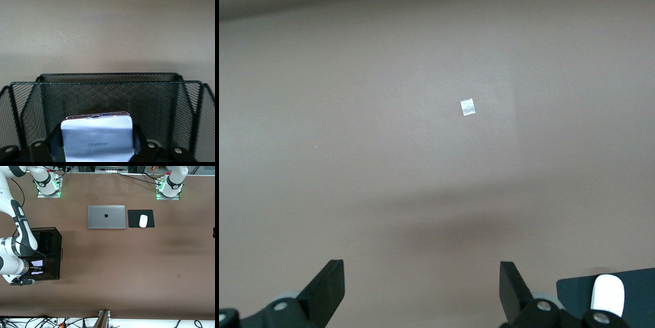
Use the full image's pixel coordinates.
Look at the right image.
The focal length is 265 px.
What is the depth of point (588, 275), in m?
0.54
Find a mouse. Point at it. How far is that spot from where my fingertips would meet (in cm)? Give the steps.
Where the fingertips would meet: pixel (422, 267), depth: about 16.4 cm
Mouse: pixel (607, 294), depth: about 52.3 cm
Forward = object depth - fingertip depth = 52.3 - 16.4 = 35.9 cm
Right of the fingertips: about 34.7 cm
Down from the fingertips: about 19.3 cm
Total distance = sqrt(forward^2 + right^2 + down^2) = sqrt(35.9^2 + 34.7^2 + 19.3^2) = 53.5 cm
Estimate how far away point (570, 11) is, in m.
0.49
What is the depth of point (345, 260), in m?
0.57
